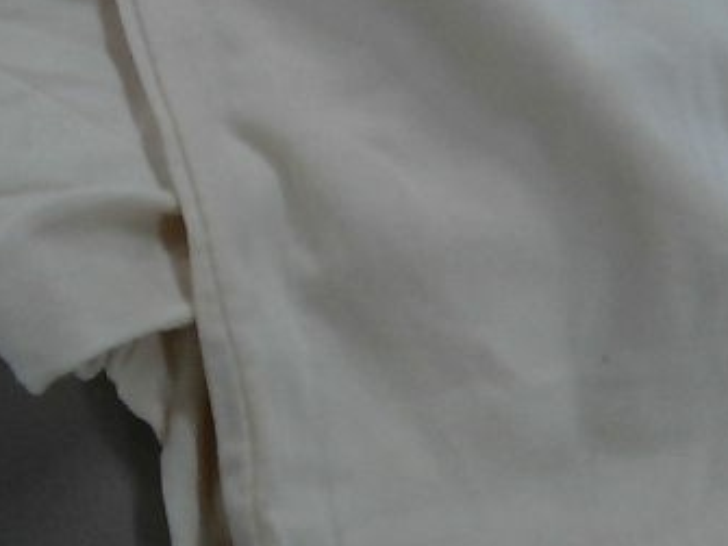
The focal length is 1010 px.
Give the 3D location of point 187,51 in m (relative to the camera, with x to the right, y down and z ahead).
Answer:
(-0.029, -0.037, 0.167)

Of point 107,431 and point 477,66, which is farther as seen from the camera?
point 477,66

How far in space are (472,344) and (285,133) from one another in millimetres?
48

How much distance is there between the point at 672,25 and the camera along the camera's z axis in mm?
196

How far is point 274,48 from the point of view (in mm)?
172

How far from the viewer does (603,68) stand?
0.18 metres

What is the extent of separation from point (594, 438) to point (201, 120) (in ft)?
0.29

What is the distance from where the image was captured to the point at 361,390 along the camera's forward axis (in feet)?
0.55

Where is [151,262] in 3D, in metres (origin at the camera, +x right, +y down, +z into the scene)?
(-0.033, -0.002, 0.155)

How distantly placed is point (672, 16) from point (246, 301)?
10.1cm

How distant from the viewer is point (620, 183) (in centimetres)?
18.5

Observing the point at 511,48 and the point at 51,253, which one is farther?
the point at 511,48

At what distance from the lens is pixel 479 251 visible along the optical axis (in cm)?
17.5

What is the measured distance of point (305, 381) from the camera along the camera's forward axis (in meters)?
0.16

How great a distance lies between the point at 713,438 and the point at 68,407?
0.381 ft

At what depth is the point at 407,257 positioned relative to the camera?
0.17 m

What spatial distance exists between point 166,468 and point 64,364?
26mm

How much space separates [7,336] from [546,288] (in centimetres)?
9.2

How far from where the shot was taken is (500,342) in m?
0.17

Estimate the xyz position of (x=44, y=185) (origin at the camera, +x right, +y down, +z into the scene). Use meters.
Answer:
(-0.047, -0.013, 0.148)

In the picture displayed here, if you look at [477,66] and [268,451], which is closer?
[268,451]
